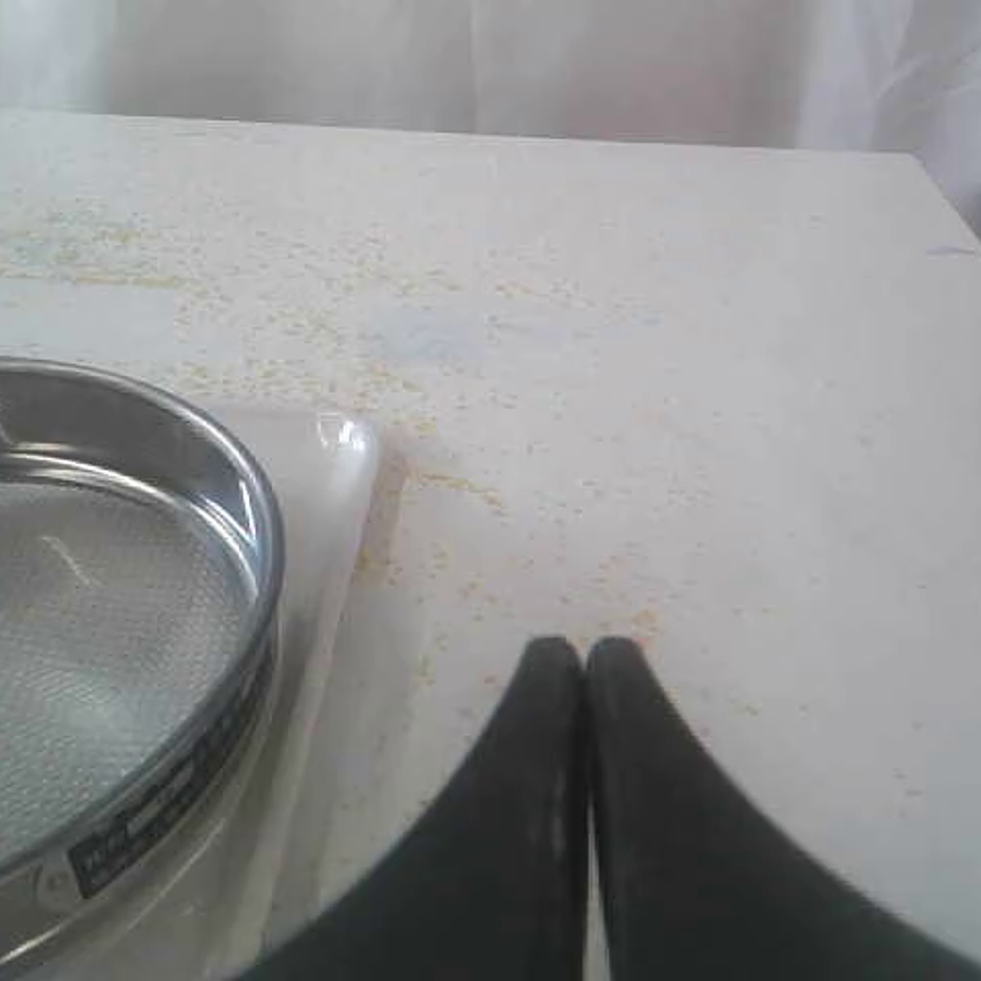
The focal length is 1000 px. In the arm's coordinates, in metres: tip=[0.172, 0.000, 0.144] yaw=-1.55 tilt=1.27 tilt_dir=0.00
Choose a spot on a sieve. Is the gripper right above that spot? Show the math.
Sieve: at (101, 542)
Where the gripper would land: below the picture
Gap right in the picture ≈ -0.142 m
Gap up in the picture ≈ 0.176 m
Picture right, in the arm's axes = (cos(yaw), sin(yaw)) = (cos(-1.55), sin(-1.55)) = (0.021, -1.000)
Picture up, in the arm's axes = (-sin(yaw), cos(yaw)) = (1.000, 0.021)
Move = gap right * picture right + gap up * picture up = -0.142 * (0.021, -1.000) + 0.176 * (1.000, 0.021) = (0.173, 0.146) m
Goal = tip + move = (0.172, 0.000) + (0.173, 0.146) = (0.345, 0.146) m
Length of the move = sqrt(0.173^2 + 0.146^2) = 0.226 m
Lined up (within 0.02 m)? 0.226 >= 0.02, so no
